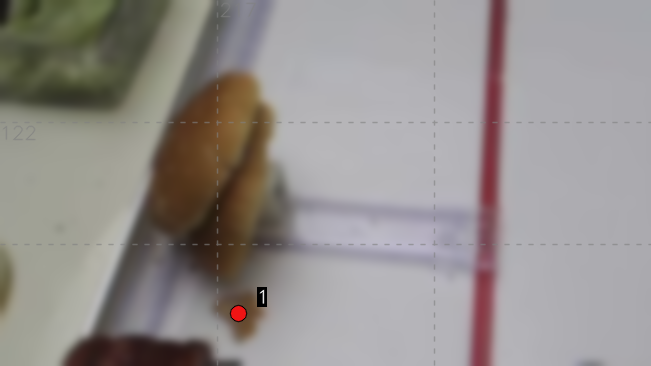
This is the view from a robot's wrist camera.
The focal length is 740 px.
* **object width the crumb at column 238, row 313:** 0.020 m
